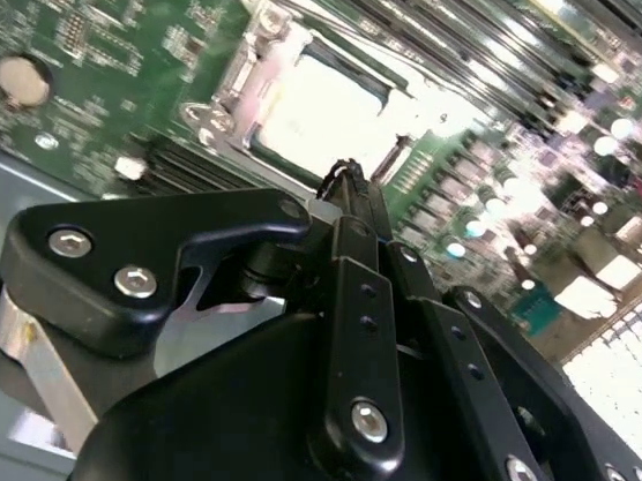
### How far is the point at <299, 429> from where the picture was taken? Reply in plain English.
From the look of it, the point at <299, 429> is 0.068 metres from the camera.

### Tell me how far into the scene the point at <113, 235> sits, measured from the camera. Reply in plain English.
The distance between the lens and the point at <113, 235> is 0.080 metres.

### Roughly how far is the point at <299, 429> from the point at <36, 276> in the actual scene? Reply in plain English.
The estimated distance from the point at <36, 276> to the point at <299, 429> is 0.046 metres.

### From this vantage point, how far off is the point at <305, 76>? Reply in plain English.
In camera coordinates, the point at <305, 76> has a depth of 0.182 metres.

